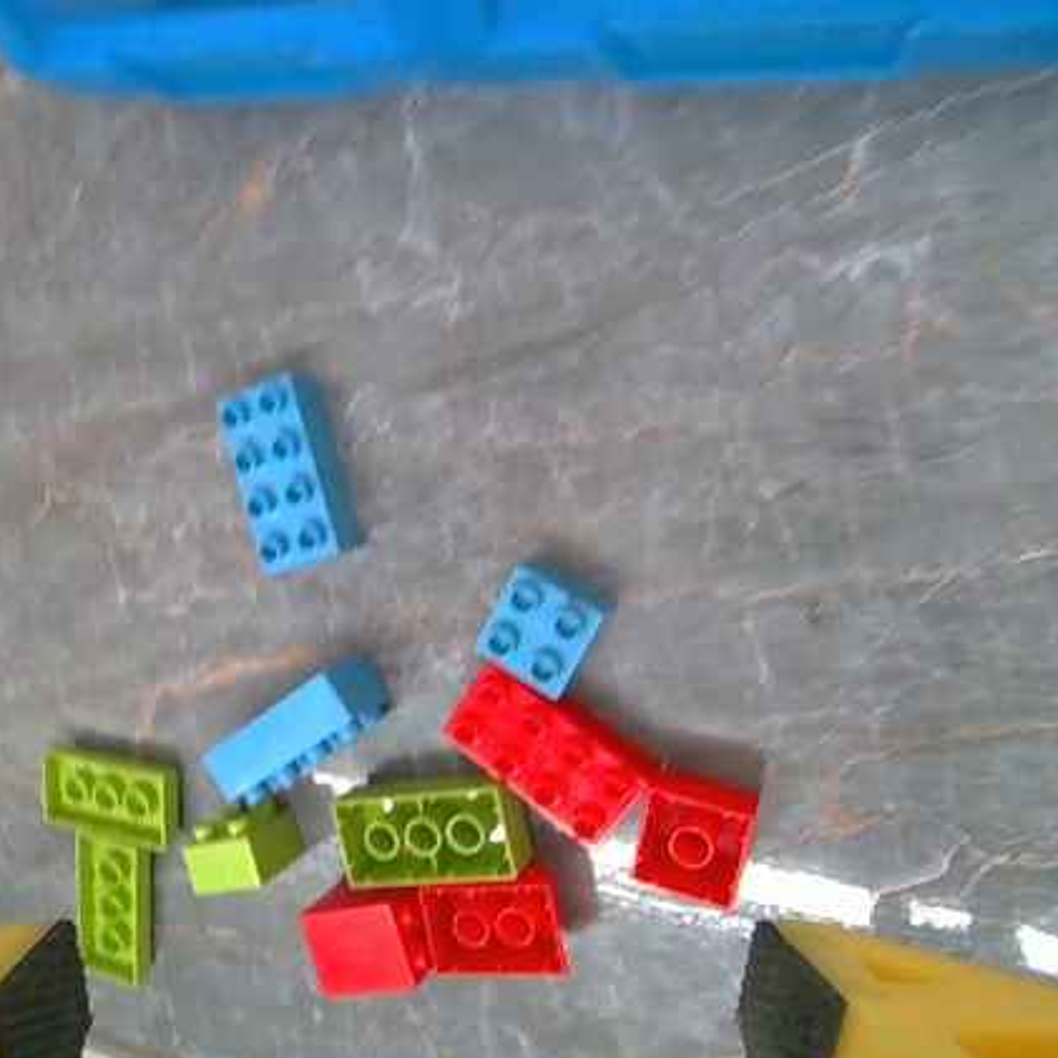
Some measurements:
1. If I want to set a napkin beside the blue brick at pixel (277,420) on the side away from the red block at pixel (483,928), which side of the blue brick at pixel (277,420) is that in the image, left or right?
Left.
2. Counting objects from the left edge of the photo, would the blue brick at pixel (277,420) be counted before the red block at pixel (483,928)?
Yes.
